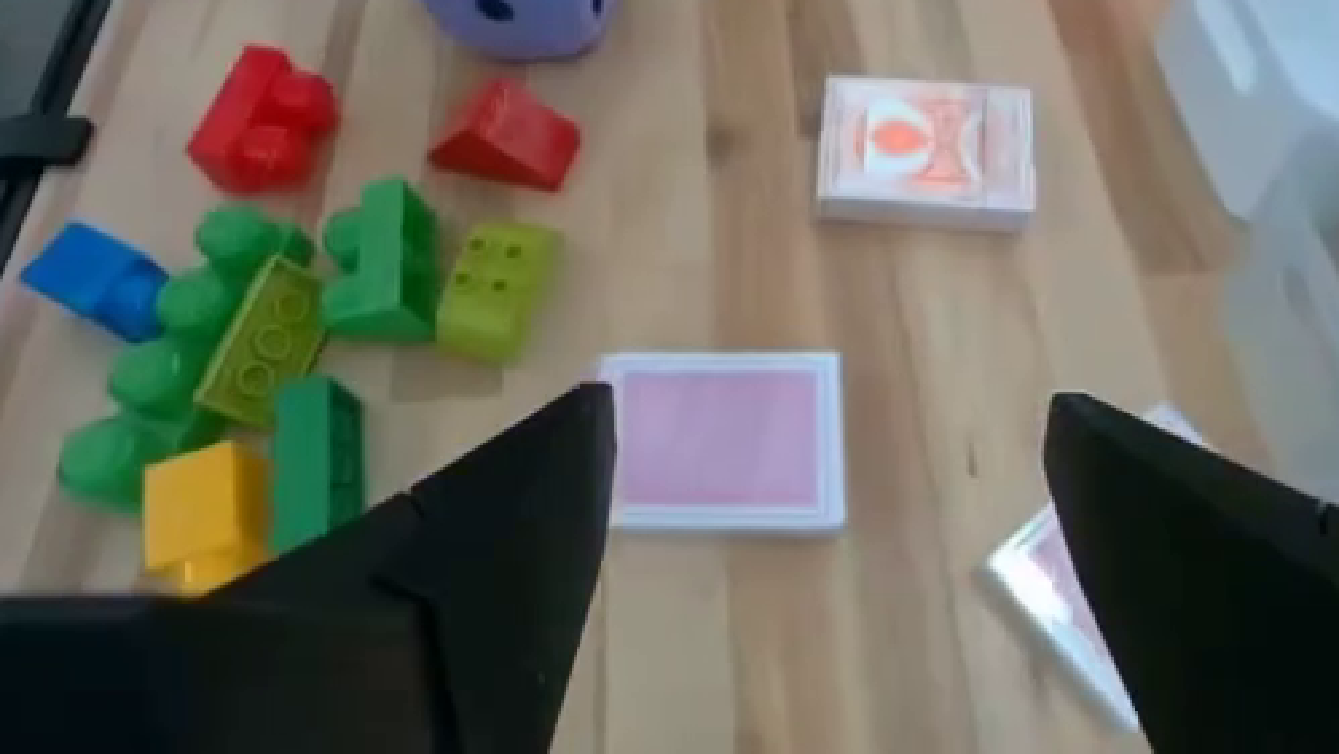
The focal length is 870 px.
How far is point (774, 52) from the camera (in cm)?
43.4
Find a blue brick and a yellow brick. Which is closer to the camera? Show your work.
Blue brick: pixel (92, 272), depth ≈ 35.3 cm
Yellow brick: pixel (205, 487), depth ≈ 30.5 cm
Depths: 30.5 < 35.3
Closer: yellow brick
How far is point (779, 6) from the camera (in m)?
0.449
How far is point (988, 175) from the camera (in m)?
0.369
